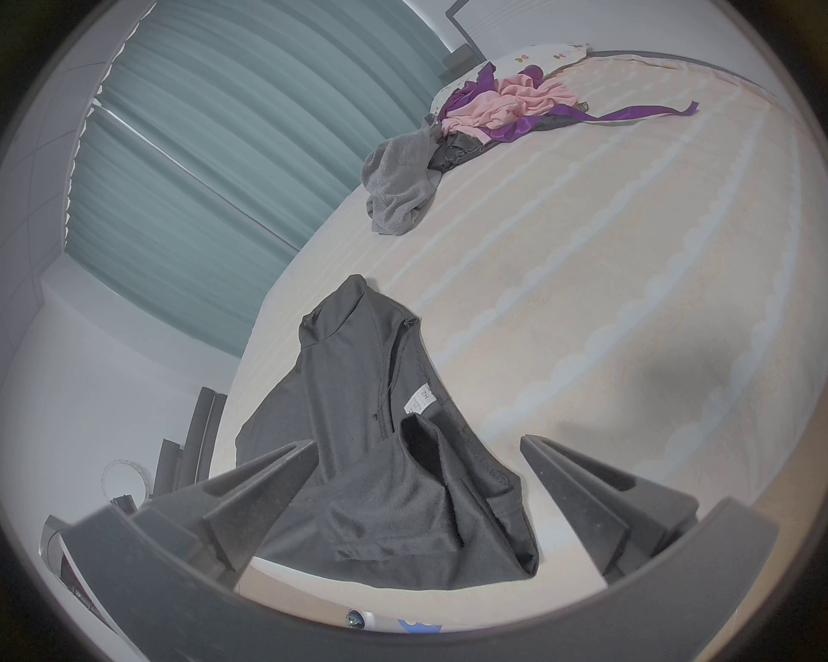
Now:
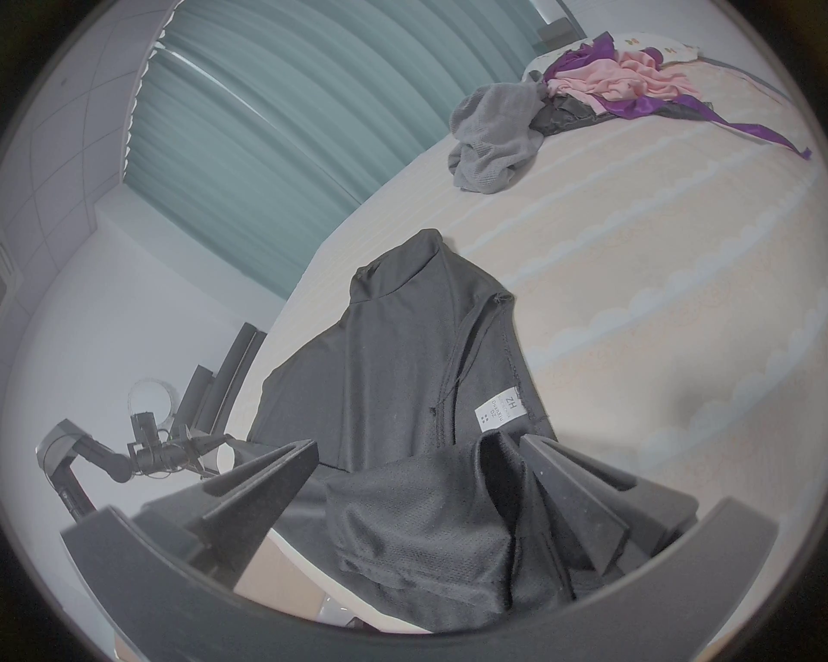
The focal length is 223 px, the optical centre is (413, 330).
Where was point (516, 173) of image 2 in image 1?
[420, 213]
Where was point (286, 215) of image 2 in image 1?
[227, 271]
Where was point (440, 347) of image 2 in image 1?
[374, 368]
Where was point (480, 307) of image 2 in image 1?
[395, 332]
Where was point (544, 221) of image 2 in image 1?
[438, 253]
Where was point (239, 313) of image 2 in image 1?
[195, 378]
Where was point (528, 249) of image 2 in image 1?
[427, 279]
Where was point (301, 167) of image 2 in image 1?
[236, 222]
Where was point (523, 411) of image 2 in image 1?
[433, 398]
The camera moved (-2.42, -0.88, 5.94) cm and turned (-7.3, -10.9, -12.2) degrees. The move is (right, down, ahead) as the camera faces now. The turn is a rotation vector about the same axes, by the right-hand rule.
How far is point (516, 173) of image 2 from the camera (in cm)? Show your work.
Same point in image 1: (420, 213)
Lens distortion: too large to triangulate
Depth by eye ~ 26.1 cm
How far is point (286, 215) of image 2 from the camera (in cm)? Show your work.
Same point in image 1: (227, 271)
Lens distortion: too large to triangulate
Depth by eye ~ 160.2 cm
